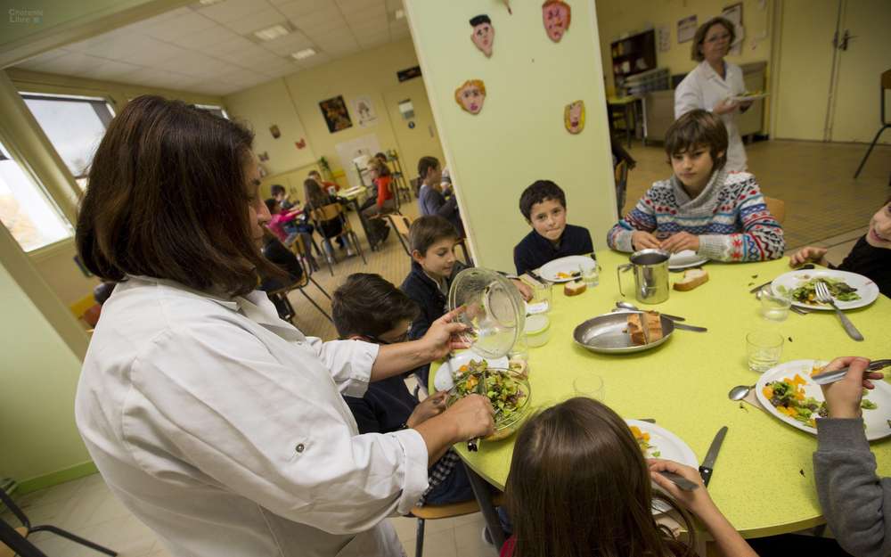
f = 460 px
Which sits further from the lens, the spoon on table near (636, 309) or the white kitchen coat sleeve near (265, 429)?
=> That's the spoon on table.
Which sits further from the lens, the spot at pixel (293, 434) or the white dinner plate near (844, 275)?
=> That's the white dinner plate near (844, 275).
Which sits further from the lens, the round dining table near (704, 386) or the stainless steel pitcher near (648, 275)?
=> That's the stainless steel pitcher.
